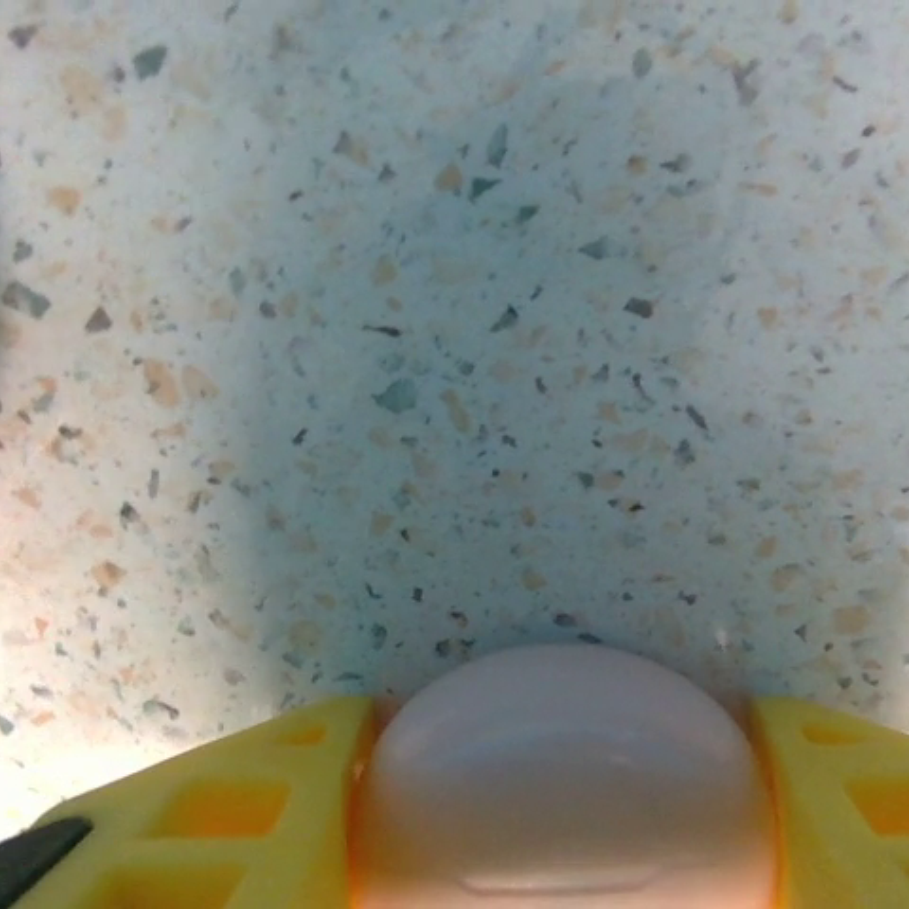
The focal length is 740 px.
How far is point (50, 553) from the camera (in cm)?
8.7
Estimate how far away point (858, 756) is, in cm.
7.3
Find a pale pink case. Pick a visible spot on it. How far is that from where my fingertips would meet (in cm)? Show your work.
Where the fingertips would meet: at (566, 737), depth ≈ 9.3 cm
Pale pink case: at (561, 758), depth ≈ 7.2 cm
Forward = object depth - fingertip depth = 7.2 - 9.3 = -2.1 cm
Right of the fingertips ≈ -0.1 cm
Down from the fingertips ≈ -0.6 cm
Straight-line distance = √(forward² + right² + down²) = √((-2.1)² + (-0.1)² + (-0.6)²) = 2.2 cm
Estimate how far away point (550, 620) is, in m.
0.089
